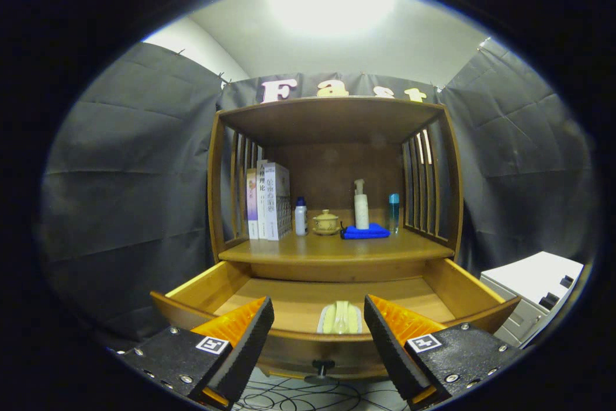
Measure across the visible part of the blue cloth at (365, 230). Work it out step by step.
Physical span ≈ 13.6 cm
Endpoints: (340, 232), (387, 230)
Apparent span = √((387 - 340)² + (232 - 230)²) = 47 px
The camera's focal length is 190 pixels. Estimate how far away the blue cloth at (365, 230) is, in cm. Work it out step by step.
Distance from the camera = focal length · physical span / apparent span = 190 · 13.6 / 47 = 55.0 cm
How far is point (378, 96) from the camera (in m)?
1.019
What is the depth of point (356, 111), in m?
0.389
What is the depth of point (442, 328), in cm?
7.3
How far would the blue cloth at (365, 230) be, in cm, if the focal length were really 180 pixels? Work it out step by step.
Distance from the camera = focal length · physical span / apparent span = 180 · 13.6 / 47 = 52.1 cm
